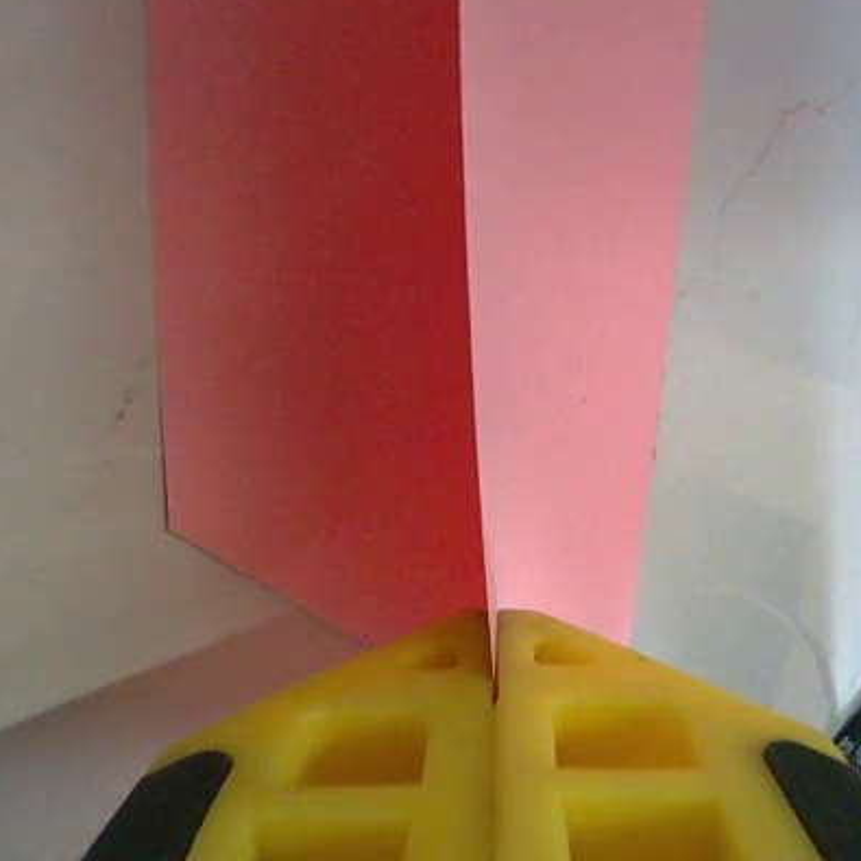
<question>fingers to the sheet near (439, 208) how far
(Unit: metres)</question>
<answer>0.050 m</answer>
